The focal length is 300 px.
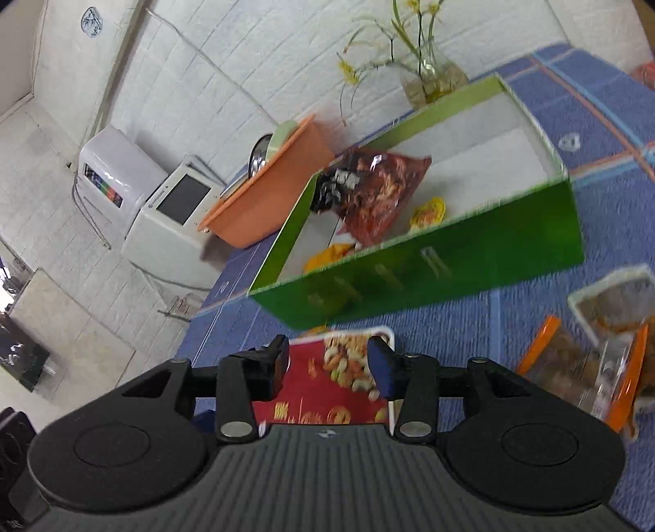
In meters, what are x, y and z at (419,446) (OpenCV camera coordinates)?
(0.018, 0.036, 0.051)

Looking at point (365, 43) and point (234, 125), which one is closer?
point (365, 43)

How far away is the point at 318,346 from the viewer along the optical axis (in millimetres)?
220

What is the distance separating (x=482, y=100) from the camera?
0.862 feet

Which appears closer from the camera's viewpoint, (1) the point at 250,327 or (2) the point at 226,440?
(2) the point at 226,440

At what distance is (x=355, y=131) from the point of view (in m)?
0.646

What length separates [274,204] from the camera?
1.738 feet

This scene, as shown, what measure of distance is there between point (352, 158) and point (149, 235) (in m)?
0.715

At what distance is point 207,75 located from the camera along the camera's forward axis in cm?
61.1

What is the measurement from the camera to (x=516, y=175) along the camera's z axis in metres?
0.234

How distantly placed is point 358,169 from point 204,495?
336 mm

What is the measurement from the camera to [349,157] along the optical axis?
35.3 cm

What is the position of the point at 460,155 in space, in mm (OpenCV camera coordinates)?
(153, -128, 316)

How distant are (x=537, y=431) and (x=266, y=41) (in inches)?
28.51

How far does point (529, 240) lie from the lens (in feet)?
0.479

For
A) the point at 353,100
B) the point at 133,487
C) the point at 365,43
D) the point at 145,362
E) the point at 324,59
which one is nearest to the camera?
the point at 133,487

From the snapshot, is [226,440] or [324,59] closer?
[226,440]

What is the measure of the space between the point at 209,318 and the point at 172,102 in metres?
0.621

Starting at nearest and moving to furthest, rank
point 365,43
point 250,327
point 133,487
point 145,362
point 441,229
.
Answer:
point 133,487
point 441,229
point 250,327
point 365,43
point 145,362

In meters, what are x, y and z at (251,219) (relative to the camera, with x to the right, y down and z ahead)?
(-0.148, -0.089, 0.572)

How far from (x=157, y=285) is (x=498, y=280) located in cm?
119.3

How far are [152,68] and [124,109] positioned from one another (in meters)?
0.224

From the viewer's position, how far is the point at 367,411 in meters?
0.171
